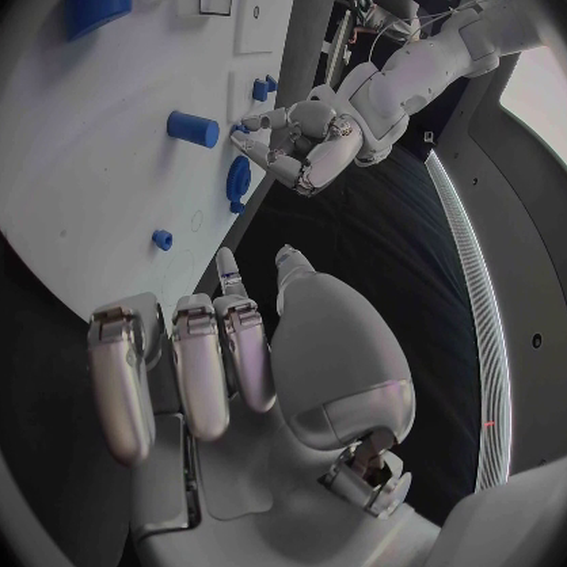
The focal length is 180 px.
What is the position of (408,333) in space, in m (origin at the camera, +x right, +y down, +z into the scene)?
(0.645, 0.209, 0.799)

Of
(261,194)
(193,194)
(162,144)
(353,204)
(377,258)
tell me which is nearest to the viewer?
(162,144)

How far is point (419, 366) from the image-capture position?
0.73 meters

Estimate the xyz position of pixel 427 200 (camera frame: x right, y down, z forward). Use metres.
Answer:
(1.645, -0.748, 1.603)

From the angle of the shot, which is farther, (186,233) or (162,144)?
(186,233)

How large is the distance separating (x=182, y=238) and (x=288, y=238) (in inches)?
27.68

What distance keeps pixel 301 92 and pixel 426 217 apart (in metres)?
1.63

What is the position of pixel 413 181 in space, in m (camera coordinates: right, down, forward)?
(1.532, -0.958, 1.699)

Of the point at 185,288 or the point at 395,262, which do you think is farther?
the point at 395,262

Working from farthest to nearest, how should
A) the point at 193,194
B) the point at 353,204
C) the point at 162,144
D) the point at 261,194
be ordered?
the point at 353,204
the point at 261,194
the point at 193,194
the point at 162,144

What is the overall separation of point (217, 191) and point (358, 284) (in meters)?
0.78

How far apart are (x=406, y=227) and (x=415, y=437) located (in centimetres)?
115.1

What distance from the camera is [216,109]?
5.87 inches

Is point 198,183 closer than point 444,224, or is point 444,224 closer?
point 198,183

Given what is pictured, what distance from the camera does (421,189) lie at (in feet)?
5.49

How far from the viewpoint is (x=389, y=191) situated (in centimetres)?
136.9

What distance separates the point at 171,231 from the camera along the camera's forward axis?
0.511ft

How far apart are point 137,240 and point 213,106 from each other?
0.419 ft

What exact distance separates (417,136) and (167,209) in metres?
3.44

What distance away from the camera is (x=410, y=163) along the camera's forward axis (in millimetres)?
1978

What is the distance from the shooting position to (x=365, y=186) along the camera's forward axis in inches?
50.55

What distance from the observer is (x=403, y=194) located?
1.44 meters

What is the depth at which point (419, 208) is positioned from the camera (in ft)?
4.69
